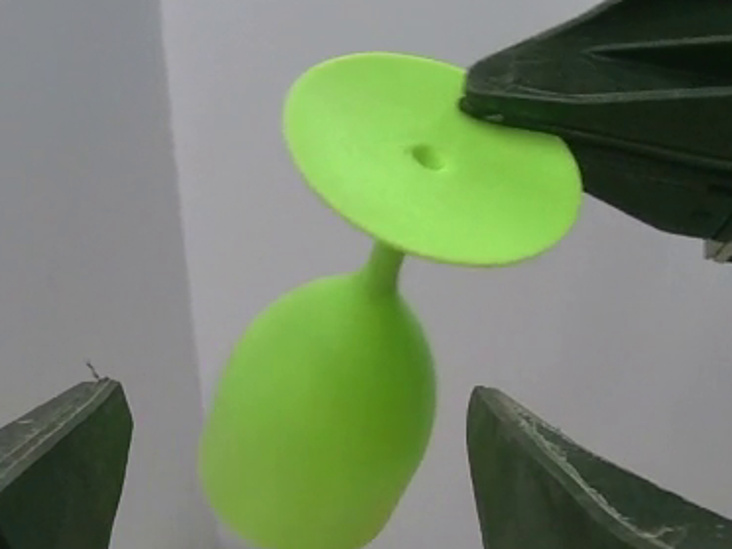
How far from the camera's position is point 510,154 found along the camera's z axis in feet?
0.64

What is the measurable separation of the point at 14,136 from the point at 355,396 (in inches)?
22.26

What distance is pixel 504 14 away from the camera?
0.69 m

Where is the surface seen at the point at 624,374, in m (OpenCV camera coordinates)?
(0.232, 0.091, 0.705)

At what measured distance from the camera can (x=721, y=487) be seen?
68.9cm

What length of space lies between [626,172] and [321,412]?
0.10 metres

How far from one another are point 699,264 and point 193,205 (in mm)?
525

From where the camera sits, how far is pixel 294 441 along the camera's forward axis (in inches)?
8.40

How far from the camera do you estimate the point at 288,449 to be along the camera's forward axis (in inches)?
8.45

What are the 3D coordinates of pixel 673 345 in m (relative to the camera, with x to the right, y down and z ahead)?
(0.266, 0.062, 0.682)

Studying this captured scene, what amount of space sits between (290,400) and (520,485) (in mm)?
114

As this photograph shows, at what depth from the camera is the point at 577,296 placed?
709 millimetres

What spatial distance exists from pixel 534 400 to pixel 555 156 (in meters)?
0.58

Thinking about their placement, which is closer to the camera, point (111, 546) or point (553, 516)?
point (553, 516)

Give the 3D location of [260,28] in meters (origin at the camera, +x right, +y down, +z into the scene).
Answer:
(-0.108, -0.248, 0.786)

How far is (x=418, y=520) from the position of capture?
0.84m

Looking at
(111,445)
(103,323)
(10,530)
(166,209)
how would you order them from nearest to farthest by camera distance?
(10,530), (111,445), (103,323), (166,209)

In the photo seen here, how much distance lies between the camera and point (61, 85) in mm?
704

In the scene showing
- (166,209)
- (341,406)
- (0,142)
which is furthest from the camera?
(166,209)

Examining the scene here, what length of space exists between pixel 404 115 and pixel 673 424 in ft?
1.94

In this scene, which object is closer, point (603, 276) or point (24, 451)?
point (24, 451)

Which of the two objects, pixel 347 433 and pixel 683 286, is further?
pixel 683 286

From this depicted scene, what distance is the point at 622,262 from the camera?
2.253ft
